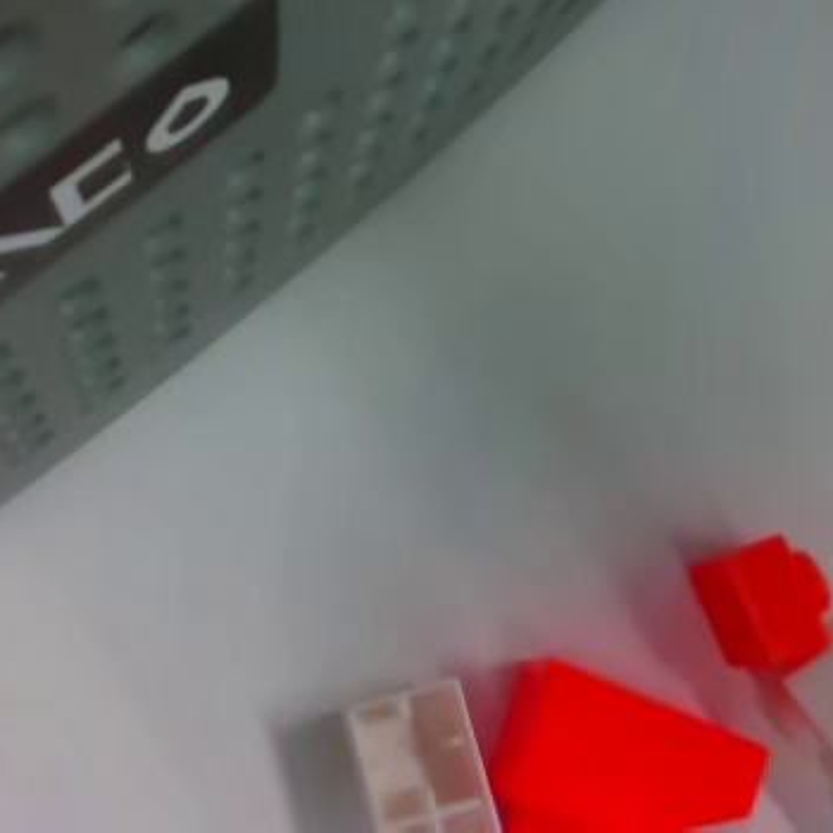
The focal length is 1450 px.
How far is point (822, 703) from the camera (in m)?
0.20
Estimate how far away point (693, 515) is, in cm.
21.3
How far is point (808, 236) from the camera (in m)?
0.23
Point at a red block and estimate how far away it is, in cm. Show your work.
Location: (765, 593)
Endpoints: (715, 630), (824, 581)
Size in the image = √((824 − 715)² + (630 − 581)²) = 120 px
Physical size ≈ 1.6 cm
Distance from the camera = focal length × physical size ÷ size in the image = 1450 × 1.6 ÷ 120 = 19.3 cm
